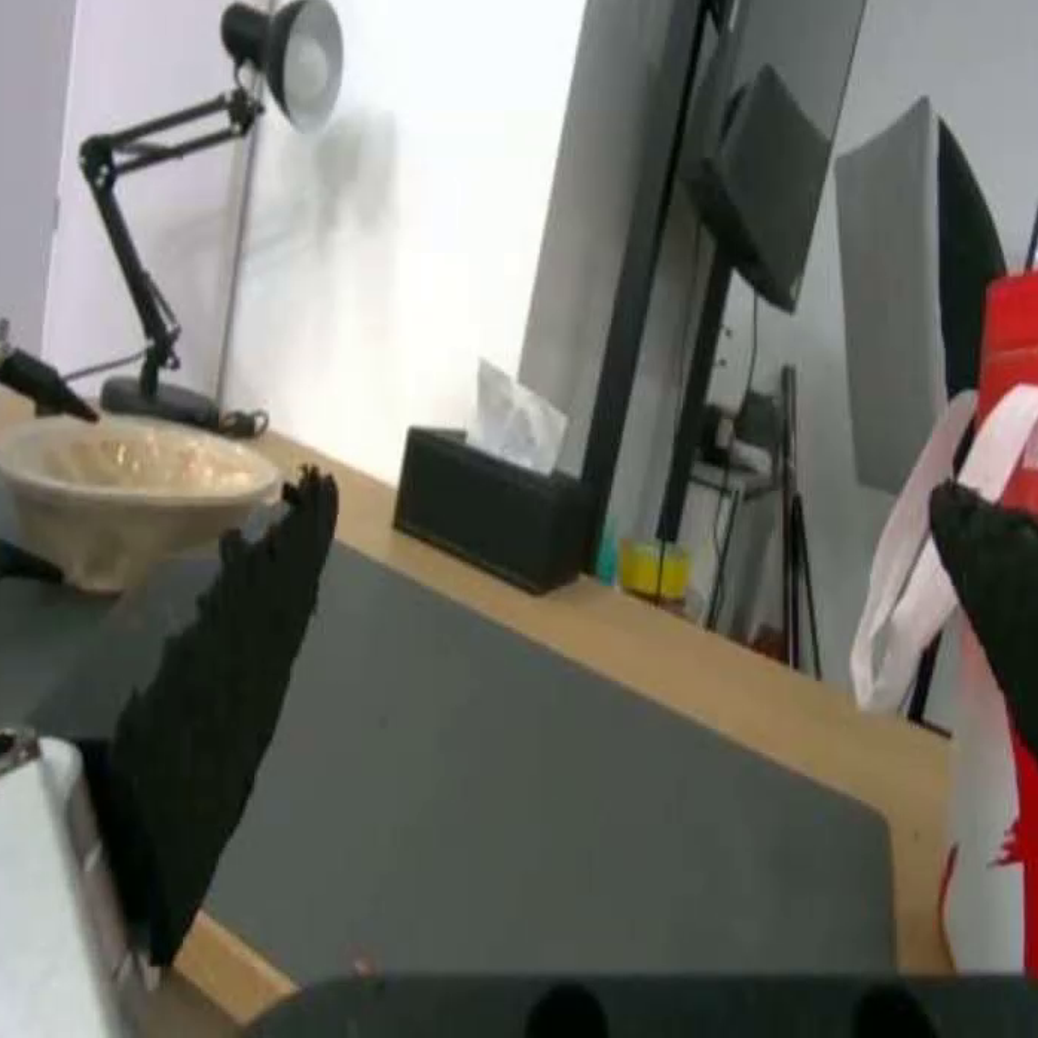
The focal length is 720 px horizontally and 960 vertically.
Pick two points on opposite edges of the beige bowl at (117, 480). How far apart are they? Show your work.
True span ≈ 15.7 cm
Opposite edges: (21, 535), (204, 432)
Span in the image = √((204 - 21)² + (535 - 432)²) = 210 px
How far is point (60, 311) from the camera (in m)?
1.287
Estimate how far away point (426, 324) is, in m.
1.041
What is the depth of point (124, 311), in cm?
122.9
